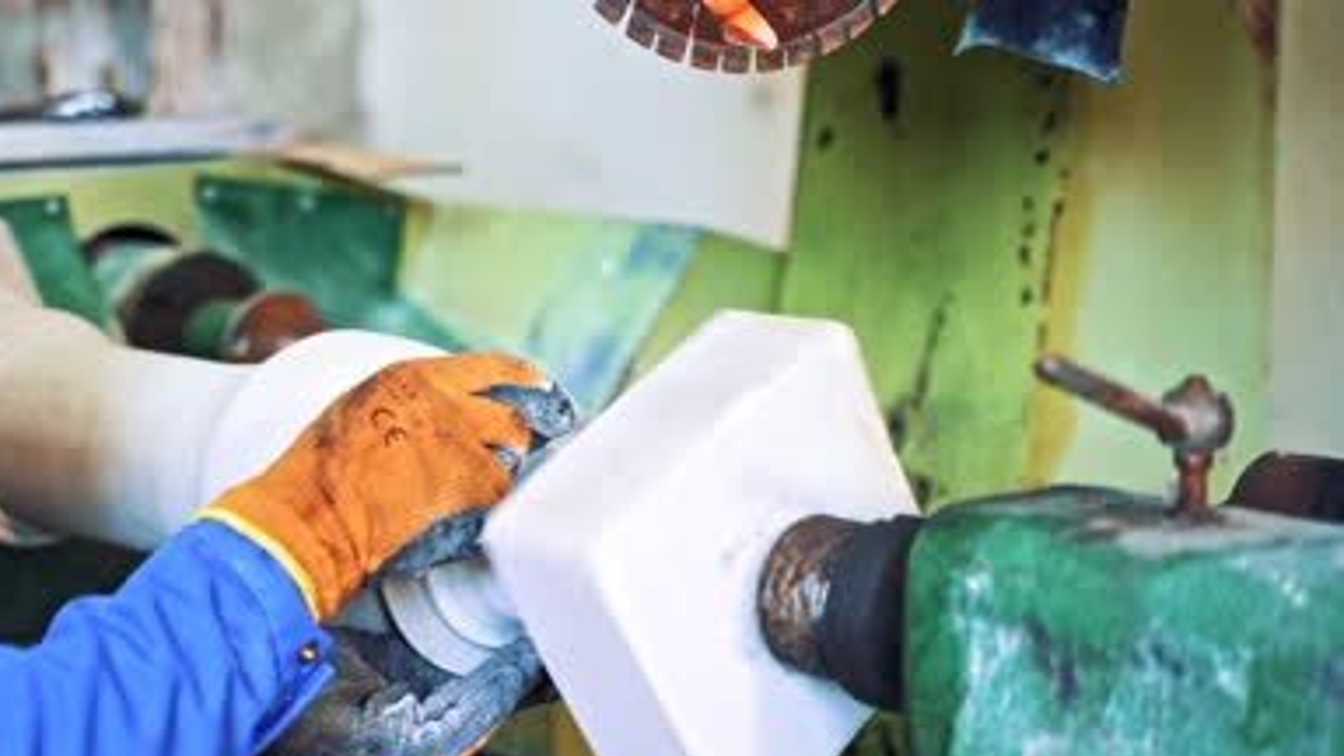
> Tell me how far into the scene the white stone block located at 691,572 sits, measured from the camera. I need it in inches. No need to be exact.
Approximately 51 in.
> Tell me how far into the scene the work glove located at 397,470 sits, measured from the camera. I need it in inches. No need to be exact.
Approximately 56 in.
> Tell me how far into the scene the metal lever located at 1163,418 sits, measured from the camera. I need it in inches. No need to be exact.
Approximately 47 in.
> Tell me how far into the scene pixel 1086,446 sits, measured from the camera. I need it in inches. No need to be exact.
Approximately 79 in.
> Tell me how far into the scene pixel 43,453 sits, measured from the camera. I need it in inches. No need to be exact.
Approximately 68 in.
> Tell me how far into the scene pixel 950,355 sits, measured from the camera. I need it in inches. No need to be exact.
Approximately 80 in.
